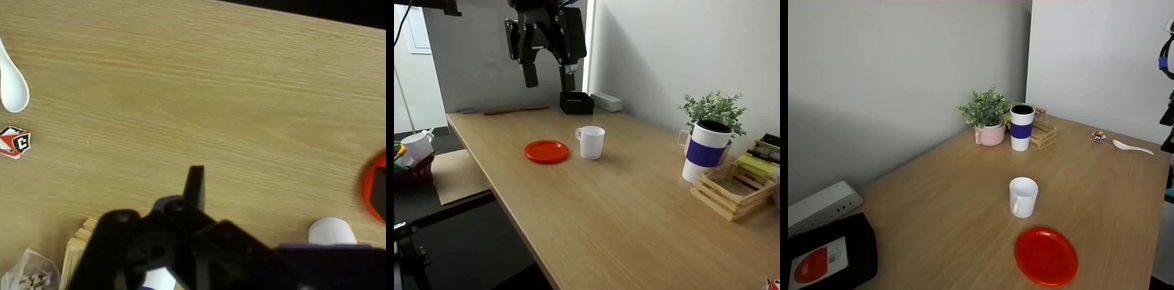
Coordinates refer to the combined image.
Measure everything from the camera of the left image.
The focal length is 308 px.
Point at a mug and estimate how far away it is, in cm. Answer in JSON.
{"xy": [329, 231], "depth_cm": 43.8}
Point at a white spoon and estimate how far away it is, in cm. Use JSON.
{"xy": [12, 79], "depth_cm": 43.8}
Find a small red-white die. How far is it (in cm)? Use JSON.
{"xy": [12, 142], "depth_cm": 45.2}
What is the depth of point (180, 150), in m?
0.455
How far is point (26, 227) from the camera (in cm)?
56.6
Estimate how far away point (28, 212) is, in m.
0.548
